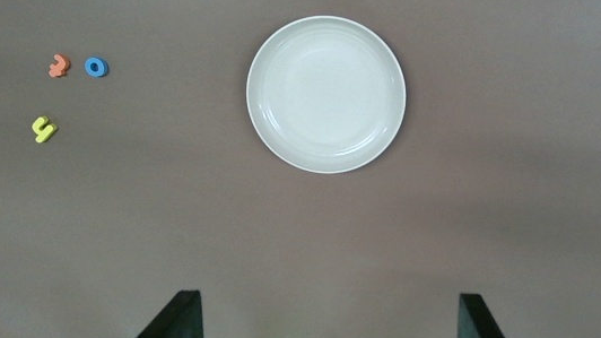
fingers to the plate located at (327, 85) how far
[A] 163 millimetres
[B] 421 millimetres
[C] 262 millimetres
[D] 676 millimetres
B
